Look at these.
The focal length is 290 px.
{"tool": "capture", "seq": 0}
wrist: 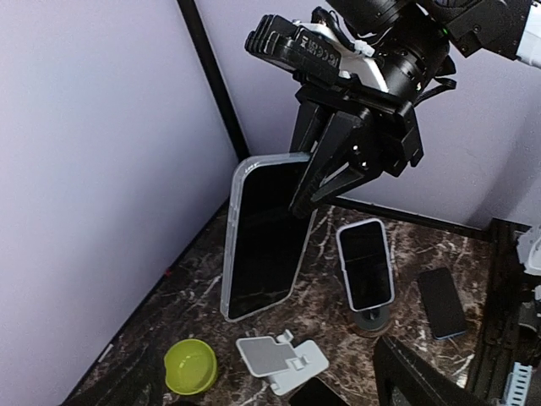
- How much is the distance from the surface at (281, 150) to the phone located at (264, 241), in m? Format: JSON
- {"answer_m": 0.629}
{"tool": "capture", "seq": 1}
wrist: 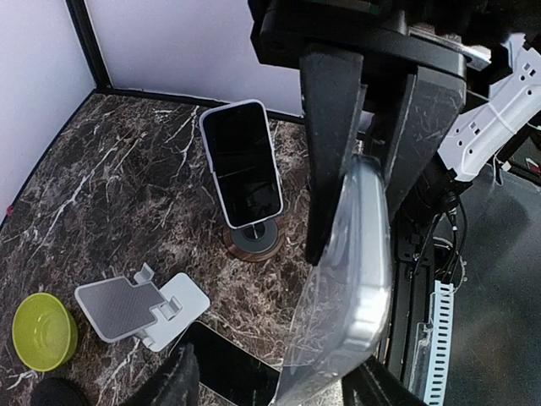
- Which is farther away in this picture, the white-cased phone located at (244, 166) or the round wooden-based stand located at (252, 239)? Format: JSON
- {"answer": "round wooden-based stand"}
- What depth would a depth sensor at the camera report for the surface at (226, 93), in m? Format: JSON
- {"answer_m": 0.629}
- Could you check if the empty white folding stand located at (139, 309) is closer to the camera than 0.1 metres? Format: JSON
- {"answer": false}
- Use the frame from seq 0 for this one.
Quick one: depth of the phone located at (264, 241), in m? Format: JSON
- {"answer_m": 0.212}
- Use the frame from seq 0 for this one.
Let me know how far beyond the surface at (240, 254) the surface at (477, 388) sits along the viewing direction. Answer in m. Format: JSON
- {"answer_m": 0.122}
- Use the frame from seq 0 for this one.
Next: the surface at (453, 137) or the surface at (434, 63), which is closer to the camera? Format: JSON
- {"answer": "surface at (434, 63)"}
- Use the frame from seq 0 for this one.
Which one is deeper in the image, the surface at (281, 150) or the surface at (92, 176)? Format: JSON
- {"answer": "surface at (281, 150)"}
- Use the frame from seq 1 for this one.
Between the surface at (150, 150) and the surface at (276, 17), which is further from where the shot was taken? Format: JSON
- {"answer": "surface at (150, 150)"}
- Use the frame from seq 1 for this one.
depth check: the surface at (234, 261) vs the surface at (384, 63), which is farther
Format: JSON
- {"answer": "surface at (234, 261)"}
